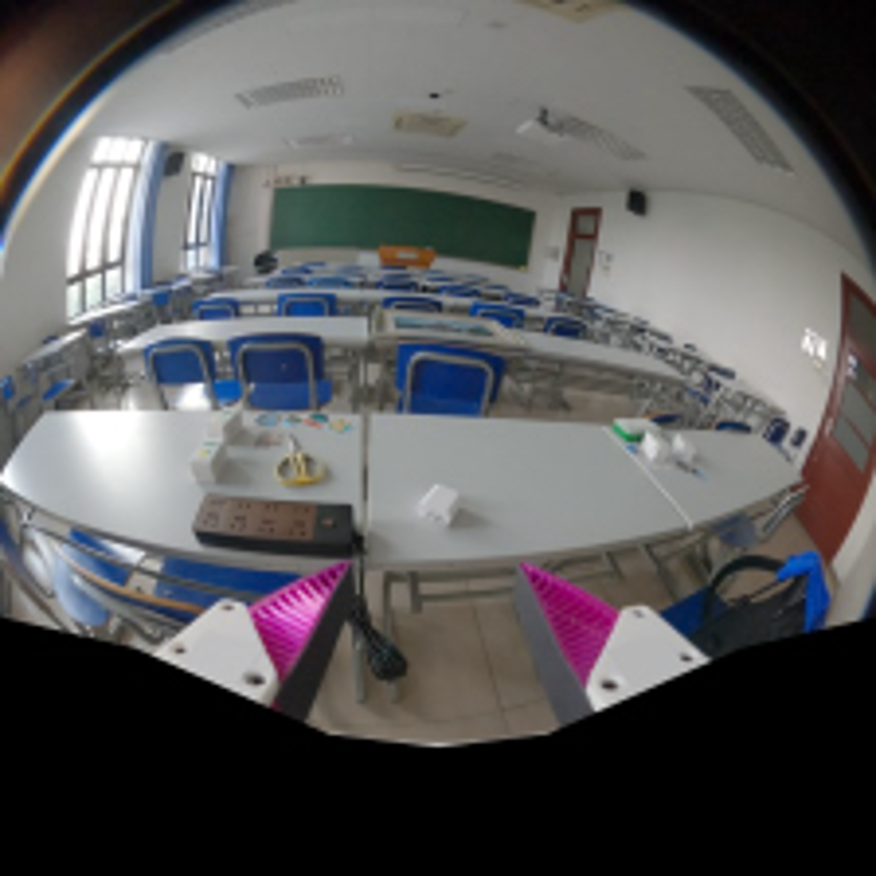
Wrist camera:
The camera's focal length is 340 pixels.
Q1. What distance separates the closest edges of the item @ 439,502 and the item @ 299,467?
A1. 16.6cm.

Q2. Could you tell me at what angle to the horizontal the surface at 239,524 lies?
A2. 4°.

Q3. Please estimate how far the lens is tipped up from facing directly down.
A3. 59°.

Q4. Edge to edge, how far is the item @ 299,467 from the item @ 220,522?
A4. 8.7cm.

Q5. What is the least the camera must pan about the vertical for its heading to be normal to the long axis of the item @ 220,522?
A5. 8°.

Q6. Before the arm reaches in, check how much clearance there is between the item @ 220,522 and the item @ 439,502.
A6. 10.2cm.

